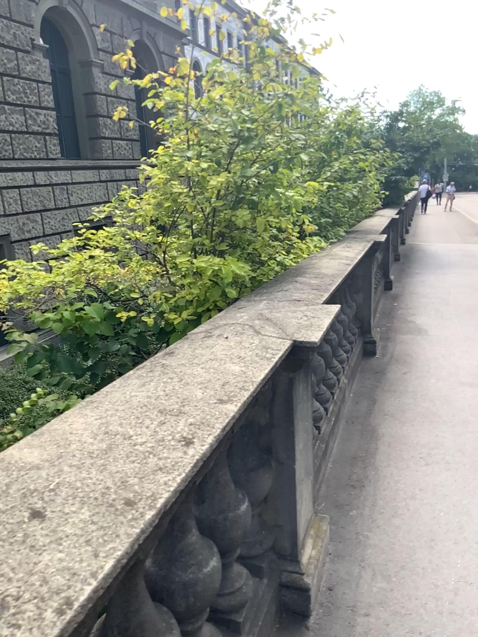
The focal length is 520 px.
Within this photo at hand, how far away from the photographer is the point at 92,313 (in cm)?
278

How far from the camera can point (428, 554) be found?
216cm

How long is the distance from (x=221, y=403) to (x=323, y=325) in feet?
2.50

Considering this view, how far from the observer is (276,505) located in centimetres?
189

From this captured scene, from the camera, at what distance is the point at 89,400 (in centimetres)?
111

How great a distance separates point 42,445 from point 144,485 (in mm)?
227

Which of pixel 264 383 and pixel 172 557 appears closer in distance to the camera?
pixel 172 557

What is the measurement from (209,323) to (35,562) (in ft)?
3.81

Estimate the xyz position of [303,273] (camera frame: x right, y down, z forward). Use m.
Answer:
(0.33, -0.19, 2.66)

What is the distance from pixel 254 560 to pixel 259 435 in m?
0.41

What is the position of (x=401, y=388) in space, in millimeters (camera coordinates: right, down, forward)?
(1229, 579, 3957)

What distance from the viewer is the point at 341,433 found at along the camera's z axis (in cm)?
326

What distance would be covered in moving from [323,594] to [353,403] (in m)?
1.87

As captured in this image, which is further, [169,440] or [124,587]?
[124,587]

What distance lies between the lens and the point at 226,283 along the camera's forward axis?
250 cm

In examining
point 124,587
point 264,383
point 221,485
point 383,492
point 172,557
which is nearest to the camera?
point 124,587

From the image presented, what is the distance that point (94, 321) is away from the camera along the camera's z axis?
278 cm

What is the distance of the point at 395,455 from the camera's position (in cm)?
297

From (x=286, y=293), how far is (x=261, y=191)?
662mm

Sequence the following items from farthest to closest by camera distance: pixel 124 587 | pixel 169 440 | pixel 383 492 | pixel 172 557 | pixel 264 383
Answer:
pixel 383 492
pixel 264 383
pixel 172 557
pixel 124 587
pixel 169 440

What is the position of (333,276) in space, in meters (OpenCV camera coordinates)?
(0.48, -0.18, 2.61)

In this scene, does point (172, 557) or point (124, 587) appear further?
point (172, 557)

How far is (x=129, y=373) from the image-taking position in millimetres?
1271
